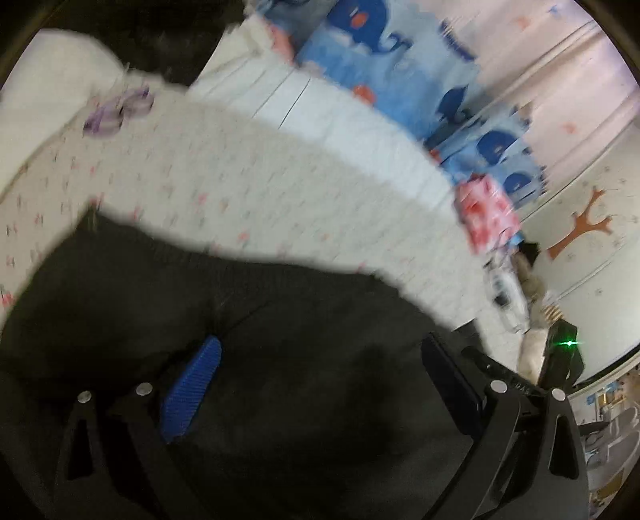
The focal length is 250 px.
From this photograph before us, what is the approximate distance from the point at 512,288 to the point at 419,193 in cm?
58.1

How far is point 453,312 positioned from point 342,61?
0.79 m

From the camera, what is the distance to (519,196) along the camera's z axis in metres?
1.03

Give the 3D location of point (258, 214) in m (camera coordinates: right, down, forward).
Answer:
(-0.071, -0.061, 0.272)

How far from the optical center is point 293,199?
321mm

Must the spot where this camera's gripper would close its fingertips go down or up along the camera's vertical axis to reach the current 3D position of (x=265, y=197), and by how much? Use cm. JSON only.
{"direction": "up", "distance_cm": 12.2}

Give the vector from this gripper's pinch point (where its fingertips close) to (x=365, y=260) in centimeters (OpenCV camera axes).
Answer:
(6.5, -4.5, 21.5)

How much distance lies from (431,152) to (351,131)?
49.8cm

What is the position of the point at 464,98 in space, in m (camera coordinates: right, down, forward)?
(0.617, -0.725, 0.729)

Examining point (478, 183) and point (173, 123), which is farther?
point (478, 183)

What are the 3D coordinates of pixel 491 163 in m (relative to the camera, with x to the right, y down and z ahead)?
(0.721, -0.440, 0.785)

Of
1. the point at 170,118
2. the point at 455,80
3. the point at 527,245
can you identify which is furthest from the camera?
the point at 527,245

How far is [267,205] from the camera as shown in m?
0.29

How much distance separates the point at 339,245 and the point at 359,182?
195 mm

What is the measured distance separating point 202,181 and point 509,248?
1.13 m

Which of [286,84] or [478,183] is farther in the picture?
[478,183]

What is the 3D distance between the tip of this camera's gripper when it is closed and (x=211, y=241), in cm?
14.7

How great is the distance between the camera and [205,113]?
1.001 ft

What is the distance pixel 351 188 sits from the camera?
42.9cm

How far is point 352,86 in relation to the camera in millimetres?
663

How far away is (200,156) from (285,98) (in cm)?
29.3

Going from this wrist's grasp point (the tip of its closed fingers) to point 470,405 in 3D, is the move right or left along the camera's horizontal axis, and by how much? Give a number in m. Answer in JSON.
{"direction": "right", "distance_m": 0.052}

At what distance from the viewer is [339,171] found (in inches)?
17.01

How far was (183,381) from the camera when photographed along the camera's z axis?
7.1 cm

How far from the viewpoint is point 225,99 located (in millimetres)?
349

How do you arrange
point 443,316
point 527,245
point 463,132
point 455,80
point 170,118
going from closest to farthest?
point 170,118, point 443,316, point 455,80, point 463,132, point 527,245
